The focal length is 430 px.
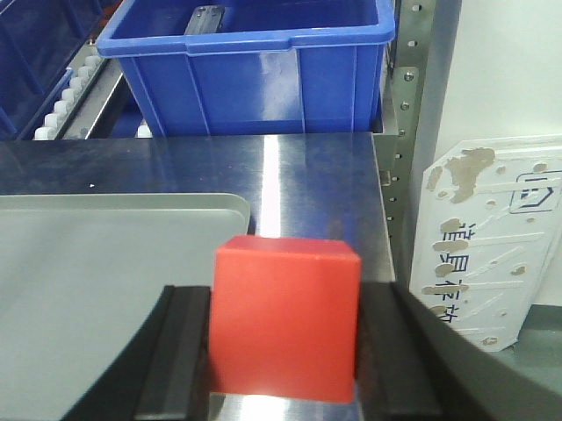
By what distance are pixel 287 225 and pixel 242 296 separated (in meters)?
0.357

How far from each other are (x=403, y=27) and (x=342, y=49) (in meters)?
0.178

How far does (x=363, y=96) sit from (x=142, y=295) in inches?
13.92

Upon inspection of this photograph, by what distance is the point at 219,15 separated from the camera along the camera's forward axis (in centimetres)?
76.2

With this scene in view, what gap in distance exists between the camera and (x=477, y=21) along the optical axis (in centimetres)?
69.0

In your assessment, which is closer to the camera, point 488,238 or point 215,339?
point 215,339

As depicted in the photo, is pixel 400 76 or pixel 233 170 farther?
pixel 400 76

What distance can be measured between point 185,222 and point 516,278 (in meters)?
0.860

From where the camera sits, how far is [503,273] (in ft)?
3.288

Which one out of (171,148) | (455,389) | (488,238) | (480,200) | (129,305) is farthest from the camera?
(488,238)

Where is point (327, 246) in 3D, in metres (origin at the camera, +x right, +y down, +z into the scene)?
(0.011, 0.012, 0.106)

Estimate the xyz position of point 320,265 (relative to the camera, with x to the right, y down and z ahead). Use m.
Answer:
(0.008, 0.016, 0.096)

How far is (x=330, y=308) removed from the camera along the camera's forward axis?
3.88 inches

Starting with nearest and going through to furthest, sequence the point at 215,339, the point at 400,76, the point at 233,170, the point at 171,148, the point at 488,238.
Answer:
1. the point at 215,339
2. the point at 233,170
3. the point at 171,148
4. the point at 400,76
5. the point at 488,238

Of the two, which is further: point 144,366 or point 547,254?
point 547,254

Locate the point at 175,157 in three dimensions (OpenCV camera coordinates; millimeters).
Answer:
(-140, -49, 566)

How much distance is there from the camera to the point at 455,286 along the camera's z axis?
1.029 metres

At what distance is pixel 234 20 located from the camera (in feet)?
2.635

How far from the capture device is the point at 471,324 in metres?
1.112

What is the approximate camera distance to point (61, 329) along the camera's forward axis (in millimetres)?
371

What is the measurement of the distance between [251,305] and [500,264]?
1.024 m

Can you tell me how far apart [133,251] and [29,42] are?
48.6 cm

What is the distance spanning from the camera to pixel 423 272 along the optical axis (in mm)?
1001
